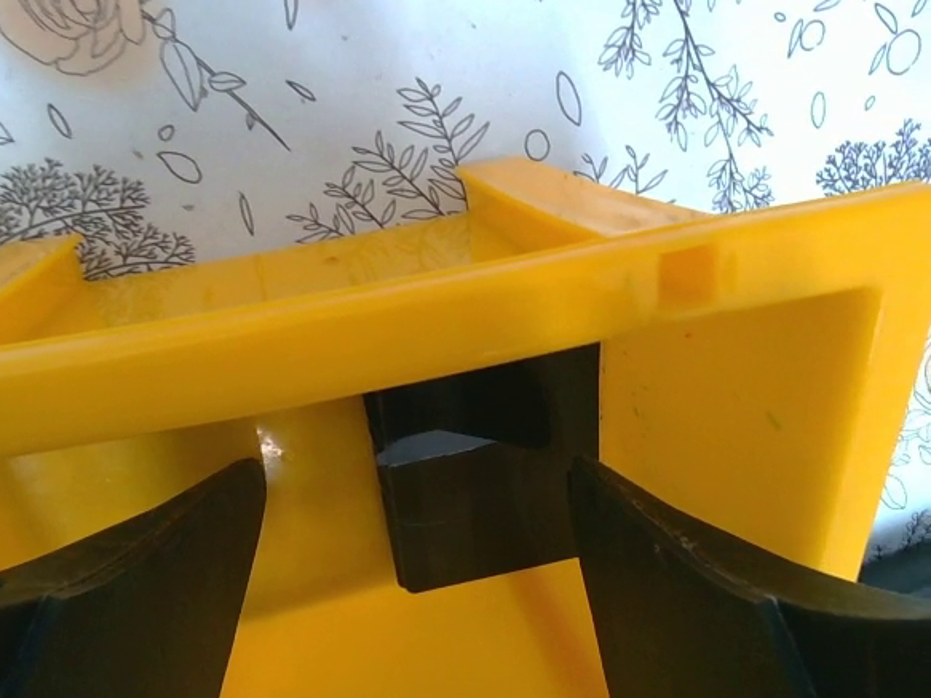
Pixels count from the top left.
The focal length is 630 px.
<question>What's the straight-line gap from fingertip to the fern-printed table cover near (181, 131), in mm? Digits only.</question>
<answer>88</answer>
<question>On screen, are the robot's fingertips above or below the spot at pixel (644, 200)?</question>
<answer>below</answer>
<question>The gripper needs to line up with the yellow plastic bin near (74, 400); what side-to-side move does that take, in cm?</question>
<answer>left: 3</answer>
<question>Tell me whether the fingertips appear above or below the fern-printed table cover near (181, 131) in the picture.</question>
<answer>below</answer>
